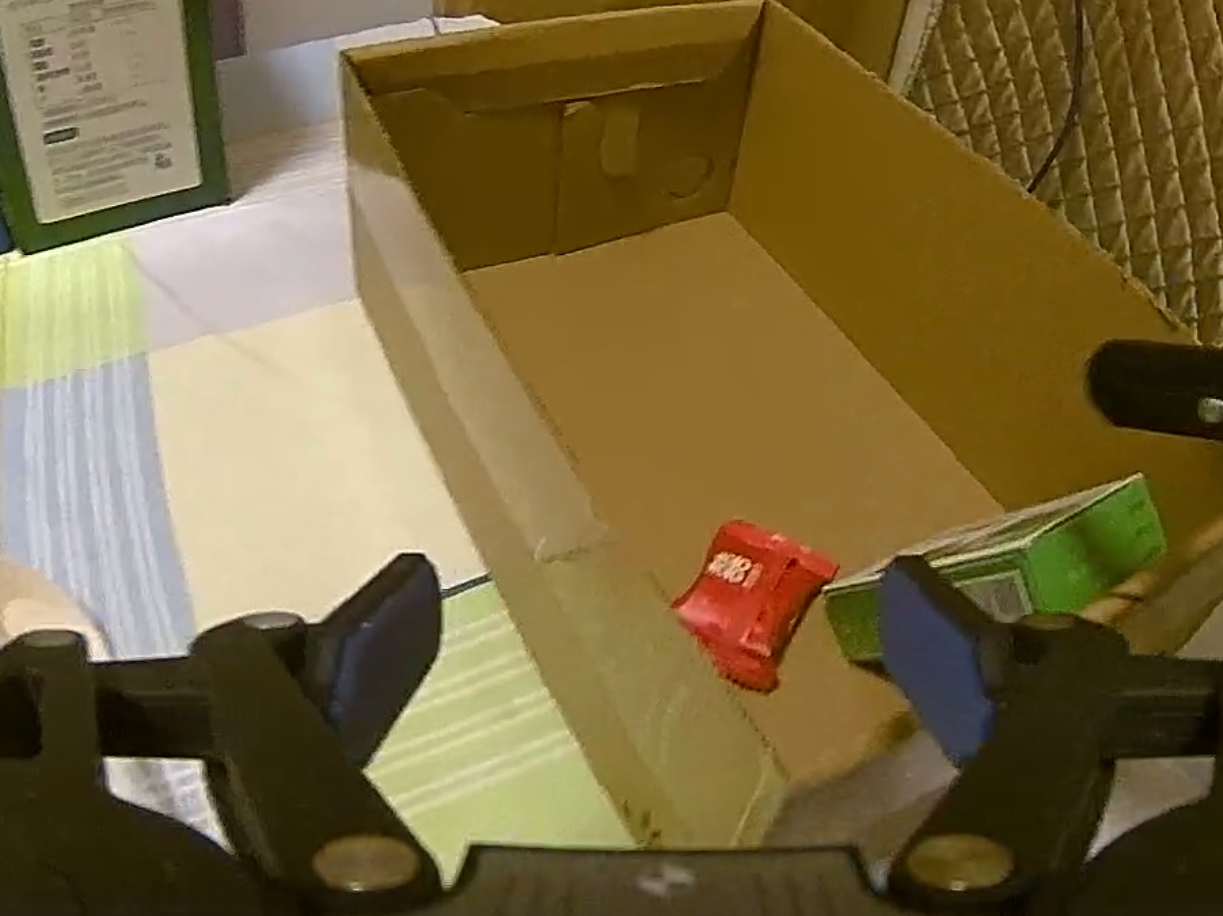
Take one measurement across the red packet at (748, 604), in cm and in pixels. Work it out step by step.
True span ≈ 4.1 cm
Opposite edges: (696, 578), (795, 629)
Span in pixels = √((795 − 696)² + (629 − 578)²) = 111 px
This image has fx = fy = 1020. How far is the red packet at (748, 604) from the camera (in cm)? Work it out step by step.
Depth = focal length × true span ÷ span in pixels = 1020 × 4.1 ÷ 111 = 37.7 cm
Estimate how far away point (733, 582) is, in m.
0.352
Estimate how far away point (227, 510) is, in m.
0.368
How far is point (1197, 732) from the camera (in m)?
0.083
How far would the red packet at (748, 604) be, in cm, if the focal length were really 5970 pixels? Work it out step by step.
Depth = focal length × true span ÷ span in pixels = 5970 × 4.1 ÷ 111 = 220.5 cm
